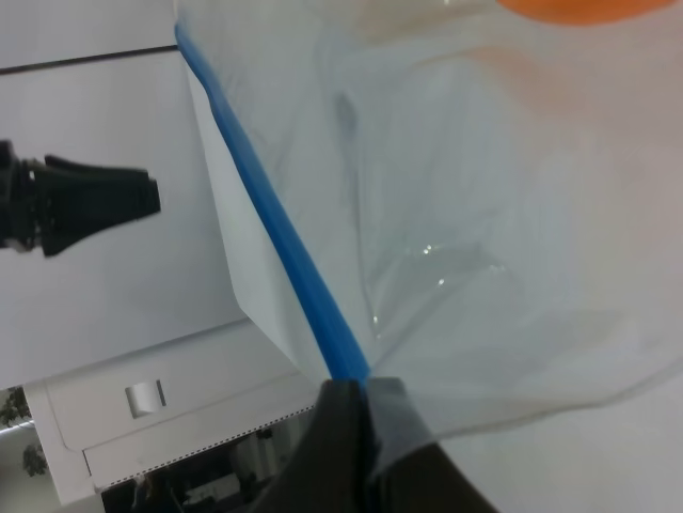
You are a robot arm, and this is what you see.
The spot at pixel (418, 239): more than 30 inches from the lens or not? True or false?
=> false
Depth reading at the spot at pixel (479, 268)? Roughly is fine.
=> around 12 inches
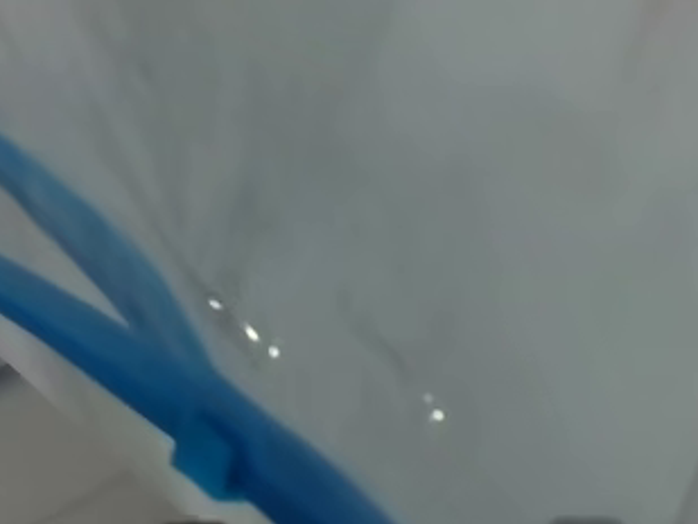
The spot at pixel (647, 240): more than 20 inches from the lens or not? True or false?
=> false
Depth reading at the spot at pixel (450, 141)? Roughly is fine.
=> around 11 inches
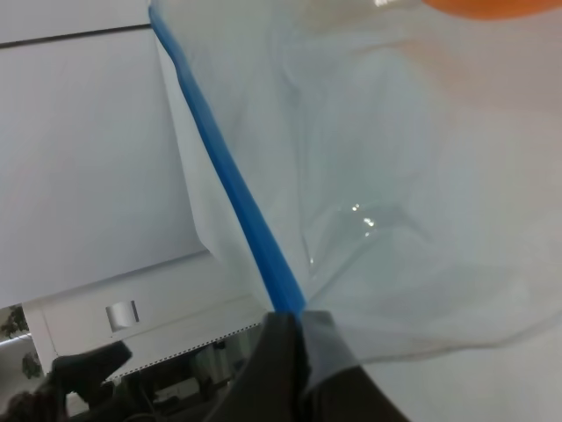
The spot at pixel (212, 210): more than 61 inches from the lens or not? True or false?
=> false
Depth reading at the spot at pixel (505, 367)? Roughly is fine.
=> around 11 inches
